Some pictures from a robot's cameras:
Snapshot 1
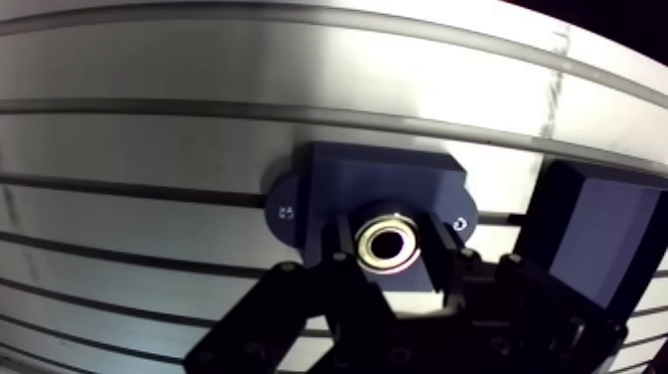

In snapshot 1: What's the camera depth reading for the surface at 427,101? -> Approx. 7.2 inches.
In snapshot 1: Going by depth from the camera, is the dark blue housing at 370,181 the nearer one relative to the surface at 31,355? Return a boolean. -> True
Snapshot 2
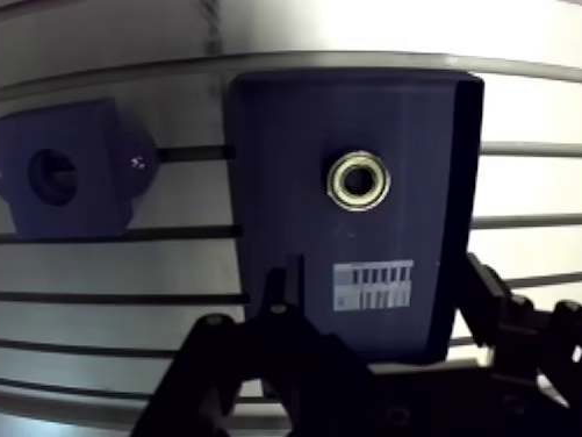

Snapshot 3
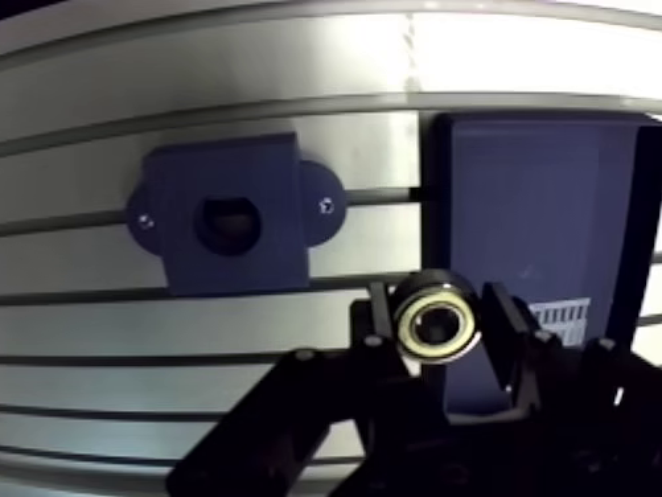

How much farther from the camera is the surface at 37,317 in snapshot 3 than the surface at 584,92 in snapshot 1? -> 4.6 inches.
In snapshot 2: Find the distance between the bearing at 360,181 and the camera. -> Approx. 9.7 inches.
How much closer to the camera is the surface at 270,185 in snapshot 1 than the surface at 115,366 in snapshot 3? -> 4.4 inches.
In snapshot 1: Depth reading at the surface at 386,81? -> Approx. 7.0 inches.
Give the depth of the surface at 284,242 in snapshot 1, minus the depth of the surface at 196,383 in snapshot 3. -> -4.5 inches.
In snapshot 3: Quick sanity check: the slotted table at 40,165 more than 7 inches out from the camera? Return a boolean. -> True
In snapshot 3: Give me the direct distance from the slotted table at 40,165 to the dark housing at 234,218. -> Approx. 4.8 inches.
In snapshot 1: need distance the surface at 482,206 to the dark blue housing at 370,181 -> Approx. 3.2 inches.
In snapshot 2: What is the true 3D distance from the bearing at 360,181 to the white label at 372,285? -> Approx. 2.8 inches.
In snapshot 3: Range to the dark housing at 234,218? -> Approx. 10.2 inches.
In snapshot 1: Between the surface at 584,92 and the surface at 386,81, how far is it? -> Approx. 4.9 inches.
